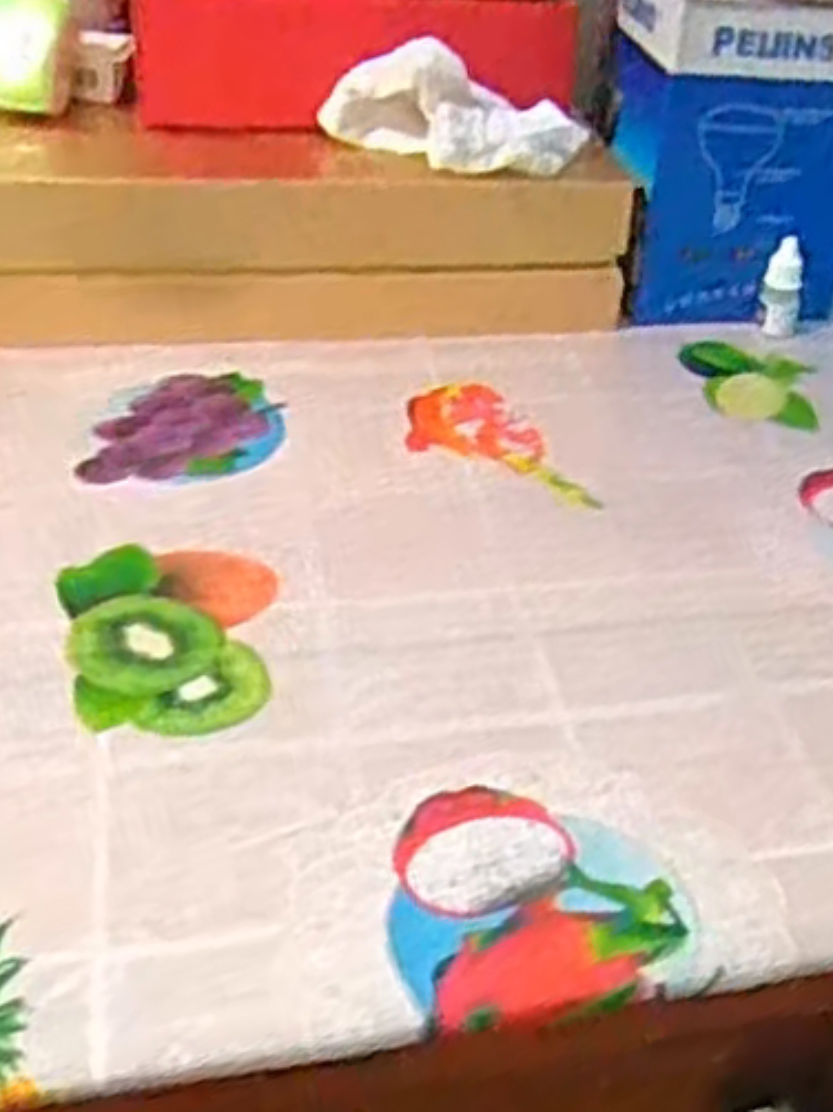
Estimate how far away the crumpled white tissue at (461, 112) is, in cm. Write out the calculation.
Edges: (340, 77), (584, 147)
True size ≈ 12.5 cm
Apparent size = sqrt((584 - 340)^2 + (147 - 77)^2) = 254 px
Focal length ≈ 1390 px
Depth = focal length * true size / apparent size = 1390 * 12.5 / 254 = 68.4 cm
